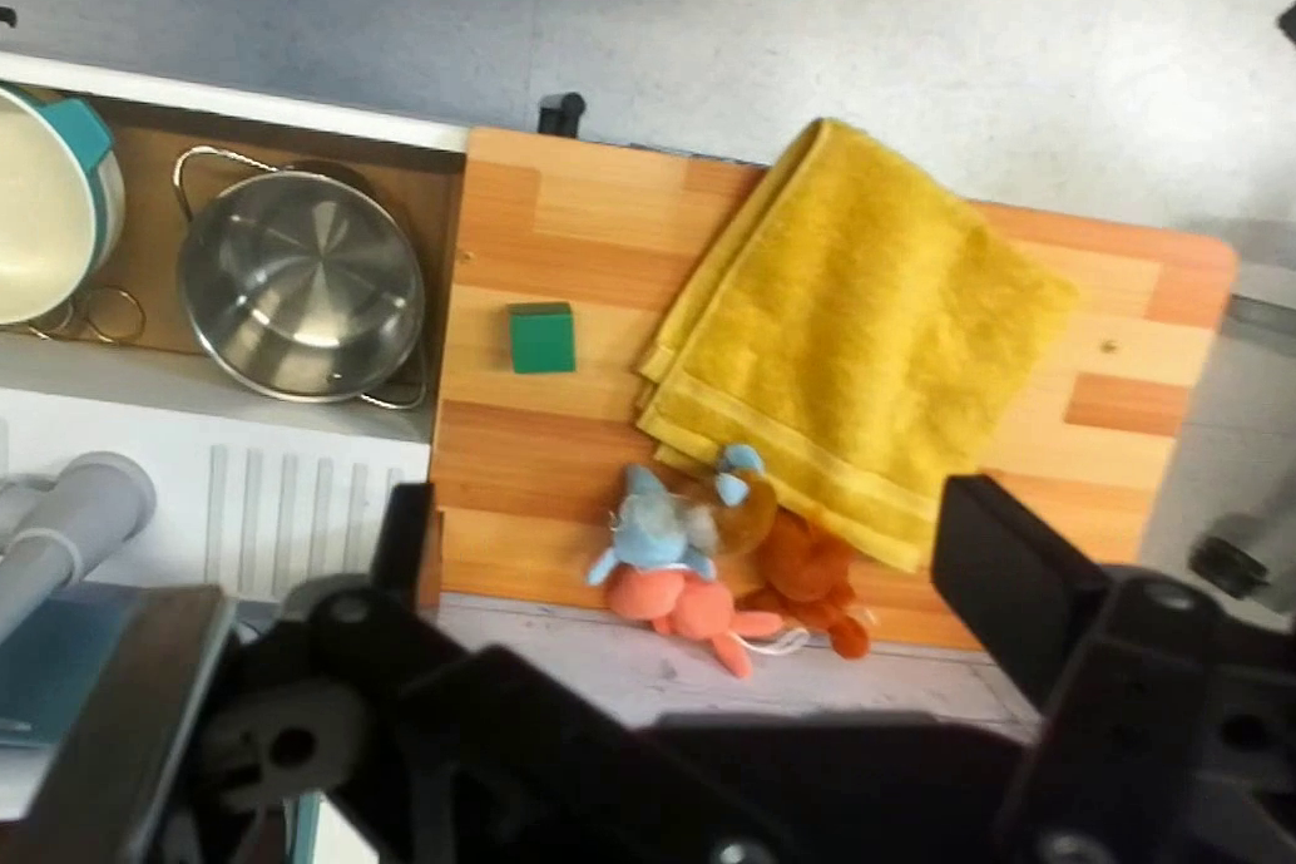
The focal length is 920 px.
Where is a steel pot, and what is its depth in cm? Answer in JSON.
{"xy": [302, 281], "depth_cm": 51.3}
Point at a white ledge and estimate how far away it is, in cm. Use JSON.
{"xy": [189, 475], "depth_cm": 48.0}
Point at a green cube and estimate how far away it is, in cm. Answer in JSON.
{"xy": [543, 340], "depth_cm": 45.2}
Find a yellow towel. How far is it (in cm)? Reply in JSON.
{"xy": [855, 337], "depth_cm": 45.2}
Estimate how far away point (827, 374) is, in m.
0.458
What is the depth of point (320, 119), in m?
0.443
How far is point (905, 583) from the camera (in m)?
0.511
